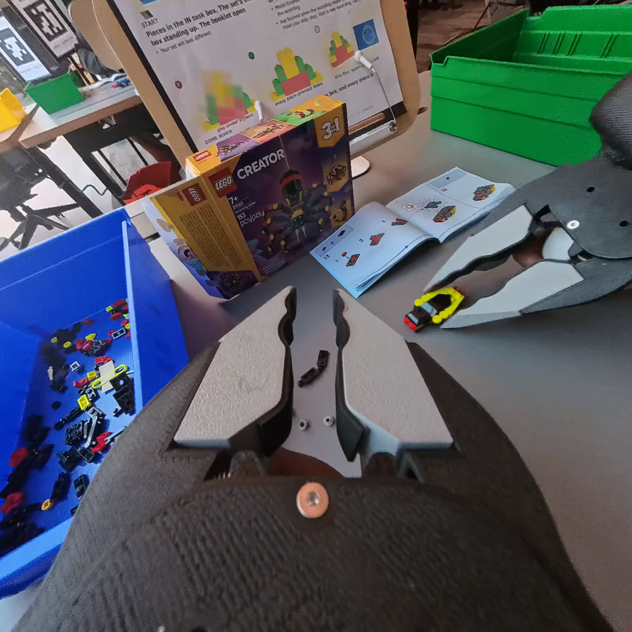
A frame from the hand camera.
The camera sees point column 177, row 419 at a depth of 7 centimetres.
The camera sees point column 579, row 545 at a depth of 16 centimetres.
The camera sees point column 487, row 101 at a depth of 37 centimetres.
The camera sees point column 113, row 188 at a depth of 162 centimetres.
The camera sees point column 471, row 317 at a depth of 23 centimetres.
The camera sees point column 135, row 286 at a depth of 23 centimetres.
